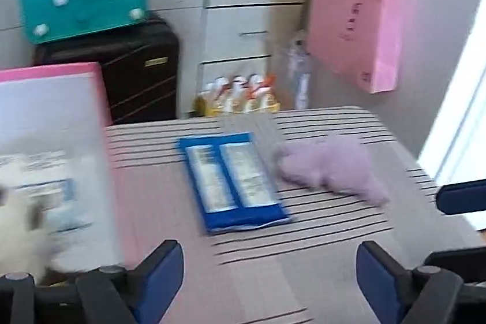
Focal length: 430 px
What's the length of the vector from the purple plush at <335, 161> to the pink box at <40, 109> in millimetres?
299

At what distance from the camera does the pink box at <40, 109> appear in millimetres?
362

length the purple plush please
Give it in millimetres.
101

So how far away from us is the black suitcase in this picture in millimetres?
963

